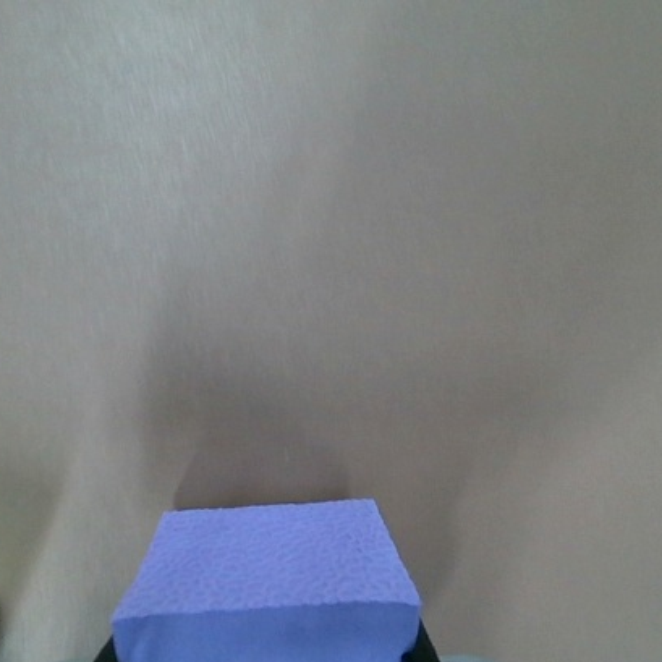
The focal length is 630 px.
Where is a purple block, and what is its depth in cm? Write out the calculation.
Position in the image: (267, 622)
Edge pixels: (114, 638), (415, 638)
Size in the image = 415 − 114 = 301 px
Real size ≈ 5.6 cm
Depth = focal length × real size ÷ size in the image = 630 × 5.6 ÷ 301 = 11.7 cm
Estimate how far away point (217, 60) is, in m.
0.17
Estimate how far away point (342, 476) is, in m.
0.18
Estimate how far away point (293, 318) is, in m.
0.18
